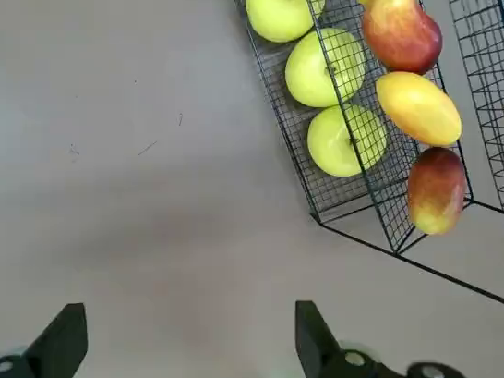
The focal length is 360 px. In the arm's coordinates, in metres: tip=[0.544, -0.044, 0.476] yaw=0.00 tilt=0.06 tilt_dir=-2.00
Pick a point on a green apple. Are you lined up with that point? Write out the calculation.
Green apple: pixel (309, 82)
Going straight down, the gripper lands at: (216, 165)
Offset right in the image ≈ 0.133 m
Offset up in the image ≈ 0.126 m
Image right, in the arm's axes = (cos(yaw), sin(yaw)) = (cos(0.00), sin(0.00)) = (1.000, 0.000)
Image up, in the arm's axes = (-sin(yaw), cos(yaw)) = (0.000, 1.000)
Move = offset right × image right + offset up × image up = 0.133 × (1.000, 0.000) + 0.126 × (0.000, 1.000) = (0.133, 0.126) m
New position = tip + move = (0.544, -0.044) + (0.133, 0.126) = (0.677, 0.082) m
Length of the move = √(0.133² + 0.126²) = 0.183 m
Lined up (within 0.02 m)? 0.183 ≥ 0.02, so no
